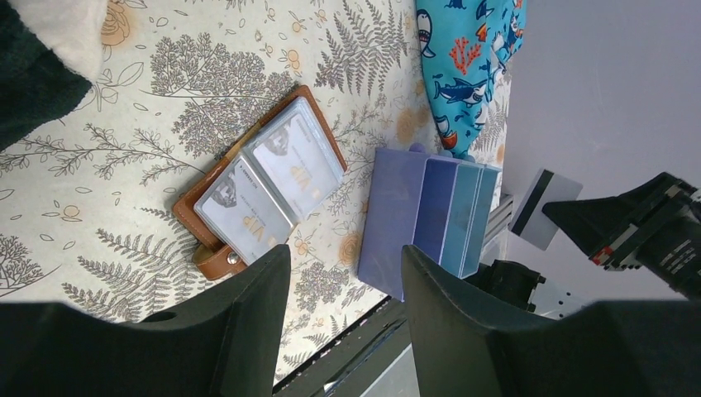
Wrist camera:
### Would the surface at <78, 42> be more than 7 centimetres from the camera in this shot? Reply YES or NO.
YES

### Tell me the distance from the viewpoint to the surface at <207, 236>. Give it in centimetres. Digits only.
27.3

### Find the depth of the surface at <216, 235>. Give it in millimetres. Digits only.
272

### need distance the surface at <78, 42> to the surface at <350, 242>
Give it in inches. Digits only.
12.7

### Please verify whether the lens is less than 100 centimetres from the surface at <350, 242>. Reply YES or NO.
YES

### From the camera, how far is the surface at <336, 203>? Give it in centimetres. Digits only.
39.1

